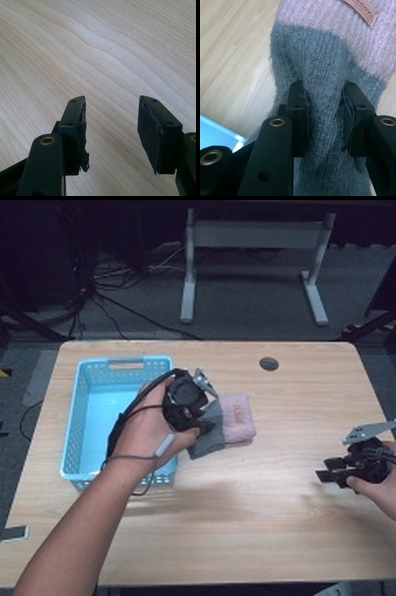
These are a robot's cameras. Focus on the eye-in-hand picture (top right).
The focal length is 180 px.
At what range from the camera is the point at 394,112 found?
255 mm

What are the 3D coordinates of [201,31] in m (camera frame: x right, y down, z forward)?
(-0.179, -0.124, 0.341)

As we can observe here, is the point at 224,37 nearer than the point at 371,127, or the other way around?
the point at 371,127

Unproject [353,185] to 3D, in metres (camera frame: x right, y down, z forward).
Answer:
(0.027, 0.043, 0.086)

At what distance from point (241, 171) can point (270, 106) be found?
21.9cm

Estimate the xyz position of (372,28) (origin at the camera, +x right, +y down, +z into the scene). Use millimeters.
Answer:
(40, -37, 93)

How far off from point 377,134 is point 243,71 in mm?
277

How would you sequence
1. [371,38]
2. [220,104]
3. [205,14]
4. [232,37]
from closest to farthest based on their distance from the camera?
1. [371,38]
2. [220,104]
3. [232,37]
4. [205,14]

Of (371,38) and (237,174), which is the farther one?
(371,38)

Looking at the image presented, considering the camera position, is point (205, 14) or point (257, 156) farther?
point (205, 14)

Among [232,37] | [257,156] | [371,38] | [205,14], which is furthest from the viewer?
[205,14]

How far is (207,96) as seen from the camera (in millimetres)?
304

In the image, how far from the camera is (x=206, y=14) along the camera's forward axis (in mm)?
350

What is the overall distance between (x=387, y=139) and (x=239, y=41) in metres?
0.318

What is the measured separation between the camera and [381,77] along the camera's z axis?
99 mm

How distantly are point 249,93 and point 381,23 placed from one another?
0.240 metres

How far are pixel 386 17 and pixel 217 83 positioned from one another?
11.14 inches

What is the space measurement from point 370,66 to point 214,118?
0.869ft

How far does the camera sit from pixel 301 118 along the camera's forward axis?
75mm

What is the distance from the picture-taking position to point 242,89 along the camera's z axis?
299 mm

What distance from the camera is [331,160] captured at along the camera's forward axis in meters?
0.088

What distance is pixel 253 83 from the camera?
299 millimetres

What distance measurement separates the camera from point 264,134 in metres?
0.066
